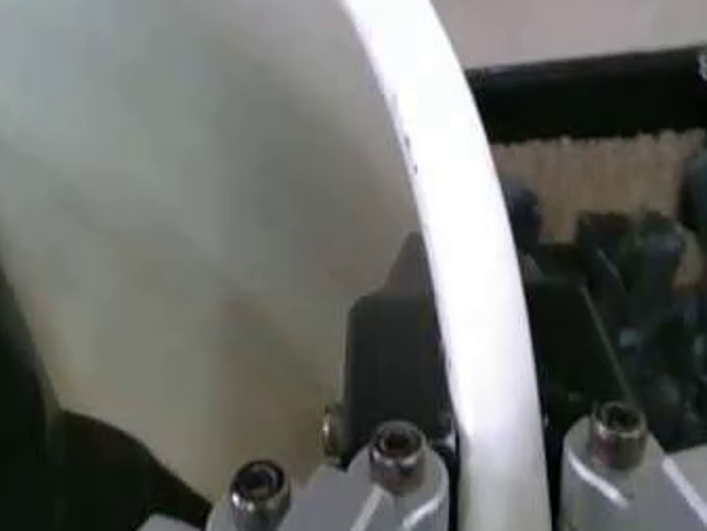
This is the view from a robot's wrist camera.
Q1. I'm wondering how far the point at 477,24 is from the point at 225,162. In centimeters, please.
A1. 24.5 cm.

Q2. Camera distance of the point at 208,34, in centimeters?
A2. 16.7 cm.

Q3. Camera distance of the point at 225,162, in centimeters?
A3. 19.7 cm.

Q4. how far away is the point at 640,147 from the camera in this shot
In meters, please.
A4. 0.427 m.

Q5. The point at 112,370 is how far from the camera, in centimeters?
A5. 24.2 cm.

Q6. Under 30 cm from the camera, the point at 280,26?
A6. Yes.

